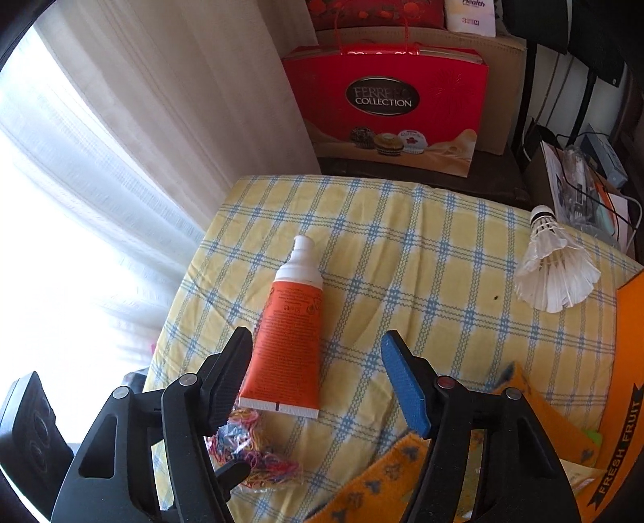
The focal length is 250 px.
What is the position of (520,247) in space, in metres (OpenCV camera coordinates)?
(0.165, -0.016, 0.149)

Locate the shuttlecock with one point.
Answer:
(554, 270)

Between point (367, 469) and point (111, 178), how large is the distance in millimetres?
314

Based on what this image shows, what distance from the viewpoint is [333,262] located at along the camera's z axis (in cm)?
18.8

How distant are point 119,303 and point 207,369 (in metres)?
0.34

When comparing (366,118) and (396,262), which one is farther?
(366,118)

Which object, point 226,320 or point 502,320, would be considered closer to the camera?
point 502,320

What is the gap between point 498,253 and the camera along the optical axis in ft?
0.51

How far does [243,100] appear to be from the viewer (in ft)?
0.83

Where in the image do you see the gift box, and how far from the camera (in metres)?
(387, 105), 0.321 metres

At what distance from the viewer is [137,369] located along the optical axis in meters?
0.37

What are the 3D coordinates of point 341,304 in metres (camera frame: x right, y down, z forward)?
(0.018, 0.026, 0.172)

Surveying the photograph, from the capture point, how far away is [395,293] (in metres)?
0.17

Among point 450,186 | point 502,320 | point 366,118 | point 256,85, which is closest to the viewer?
point 502,320

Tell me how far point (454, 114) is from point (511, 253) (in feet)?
0.89

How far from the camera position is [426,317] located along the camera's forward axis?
15.3cm

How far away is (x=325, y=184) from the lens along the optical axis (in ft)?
0.73

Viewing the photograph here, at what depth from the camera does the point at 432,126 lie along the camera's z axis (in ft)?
1.07

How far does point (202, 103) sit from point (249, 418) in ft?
0.99

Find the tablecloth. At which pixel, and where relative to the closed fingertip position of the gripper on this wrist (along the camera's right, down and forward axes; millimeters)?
(423, 282), offset (75, -26, 34)

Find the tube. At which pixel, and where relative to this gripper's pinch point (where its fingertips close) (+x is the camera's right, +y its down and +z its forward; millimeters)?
(288,342), offset (-18, 10, 18)
